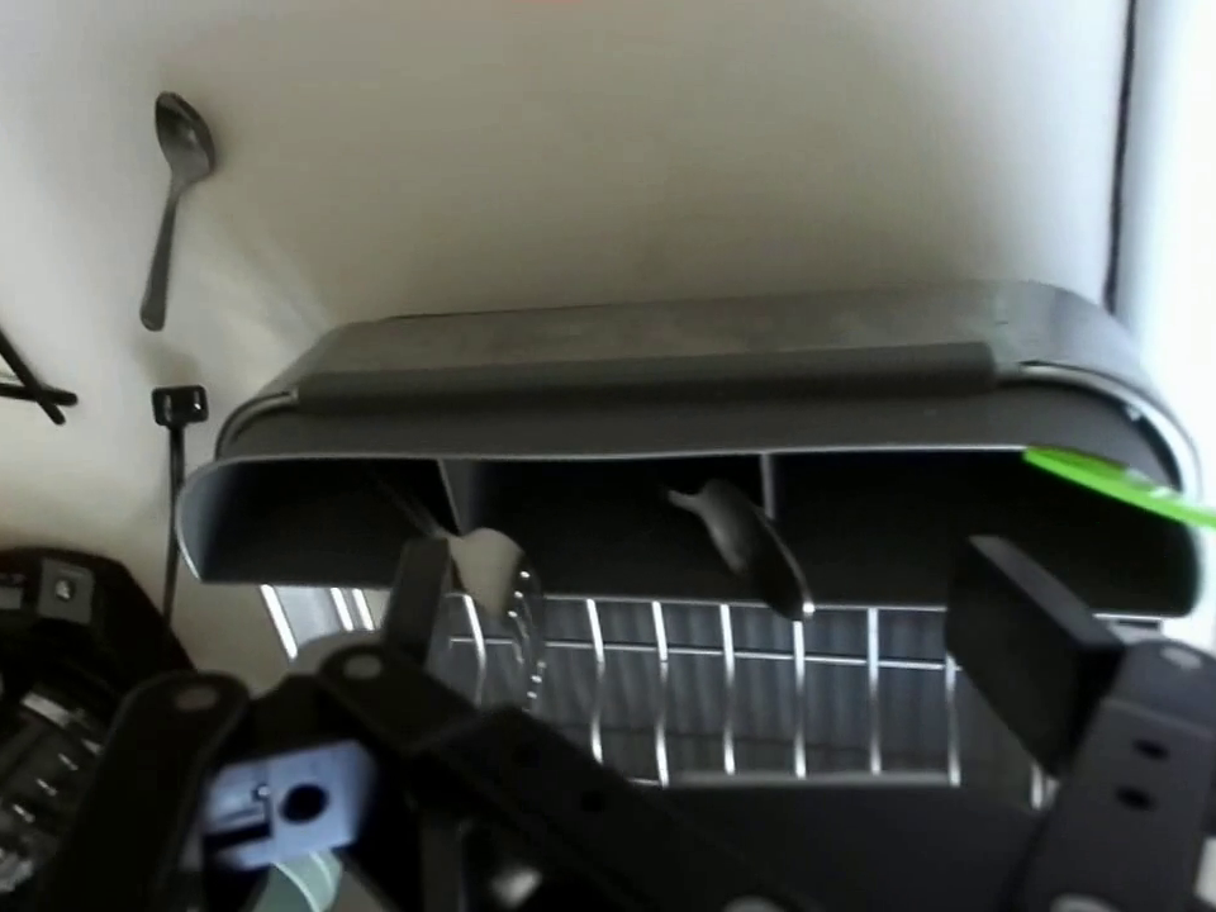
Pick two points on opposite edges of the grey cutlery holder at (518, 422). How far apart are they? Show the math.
Physical size ≈ 28.1 cm
Opposite edges: (227, 422), (1194, 453)
Size in pixels = √((1194 - 227)² + (453 - 422)²) = 967 px
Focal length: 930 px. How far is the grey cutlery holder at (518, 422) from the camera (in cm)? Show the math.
Distance from the camera = focal length × physical size / size in pixels = 930 × 28.1 / 967 = 27.0 cm
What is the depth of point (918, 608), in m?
0.240
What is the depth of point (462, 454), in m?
0.259
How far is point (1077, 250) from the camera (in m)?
0.333
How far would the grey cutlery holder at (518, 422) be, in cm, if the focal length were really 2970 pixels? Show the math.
Distance from the camera = focal length × physical size / size in pixels = 2970 × 28.1 / 967 = 86.3 cm
